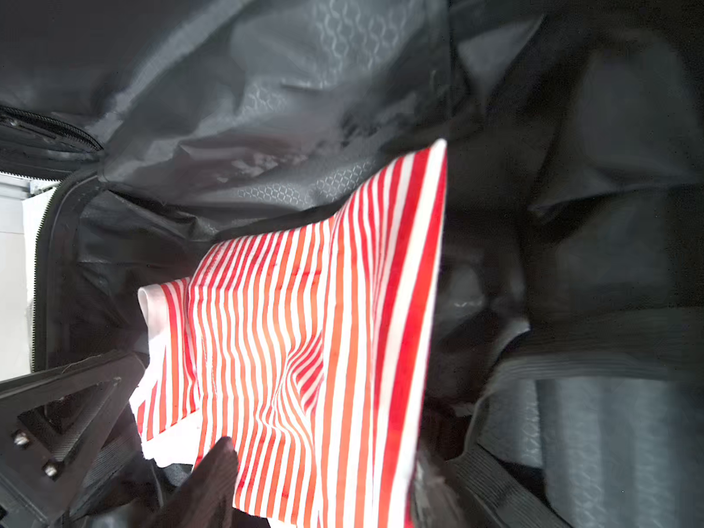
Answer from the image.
Question: Is it the spot at pixel x=508, y=259 or the spot at pixel x=669, y=122 that's farther from the camera?
Answer: spot at pixel x=508, y=259

Question: Who's farther from the camera here, the spot at pixel x=178, y=364 or the spot at pixel x=372, y=57?
Answer: spot at pixel x=178, y=364

Question: how far is the spot at pixel x=159, y=49 from the spot at pixel x=372, y=57 in real life
(Unit: centimetres) Digits only.
Answer: 10.1

